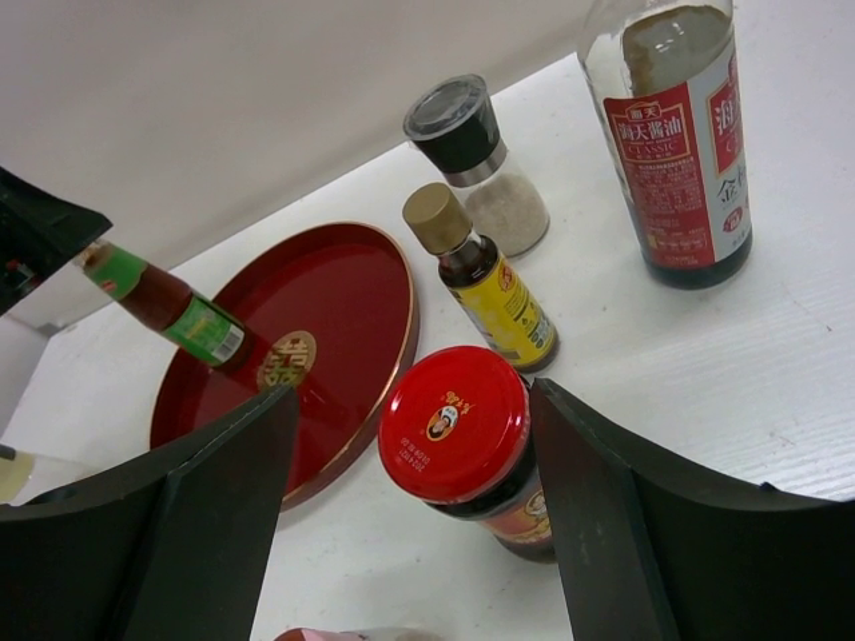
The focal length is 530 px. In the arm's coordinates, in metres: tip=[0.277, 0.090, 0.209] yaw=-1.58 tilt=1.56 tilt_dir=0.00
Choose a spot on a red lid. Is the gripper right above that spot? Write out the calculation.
Red lid: at (456, 417)
Going straight down, the gripper lands at: (500, 469)
Error right in the picture: about -0.015 m
Error up in the picture: about 0.024 m
Picture right, in the arm's axes = (cos(yaw), sin(yaw)) = (cos(-1.58), sin(-1.58)) = (-0.009, -1.000)
Picture up, in the arm's axes = (-sin(yaw), cos(yaw)) = (1.000, -0.009)
Move = error right * picture right + error up * picture up = -0.015 * (-0.009, -1.000) + 0.024 * (1.000, -0.009) = (0.024, 0.015) m
New position = tip + move = (0.277, 0.090) + (0.024, 0.015) = (0.301, 0.105) m
Distance to move = sqrt(0.024^2 + 0.015^2) = 0.028 m
Lined up (within 0.02 m)? 0.028 >= 0.02, so no
